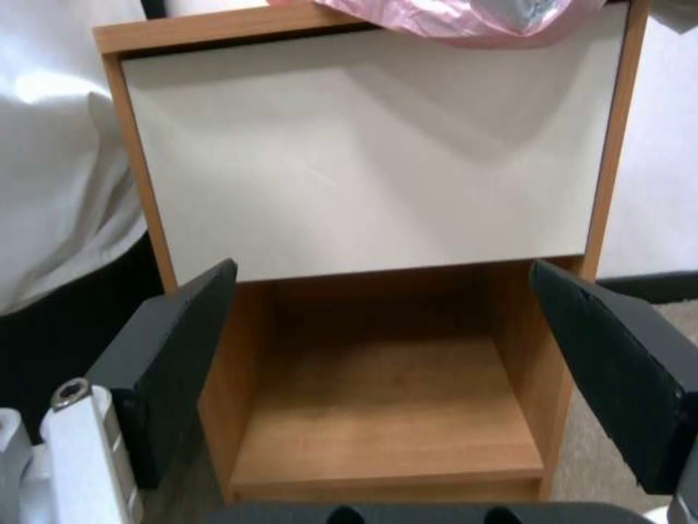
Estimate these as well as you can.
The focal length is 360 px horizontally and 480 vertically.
[request] What's the depth to the spot at pixel (174, 190)?
[reply] Along the camera's viewing axis, the spot at pixel (174, 190) is 10.7 in out.
[request] What's the depth to the spot at pixel (439, 383)?
[reply] Along the camera's viewing axis, the spot at pixel (439, 383) is 19.3 in out.
[request] What's the depth to the spot at pixel (342, 490)?
[reply] Along the camera's viewing axis, the spot at pixel (342, 490) is 16.2 in out.
[request] What's the depth to the spot at pixel (174, 491)?
[reply] Along the camera's viewing axis, the spot at pixel (174, 491) is 19.0 in out.
[request] What's the depth to the spot at pixel (513, 209)?
[reply] Along the camera's viewing axis, the spot at pixel (513, 209) is 10.8 in out.
[request] What's the depth to the spot at pixel (433, 177)?
[reply] Along the camera's viewing axis, the spot at pixel (433, 177) is 10.5 in out.
[request] Quick one: depth of the spot at pixel (507, 326)?
[reply] The depth at the spot at pixel (507, 326) is 19.2 in.
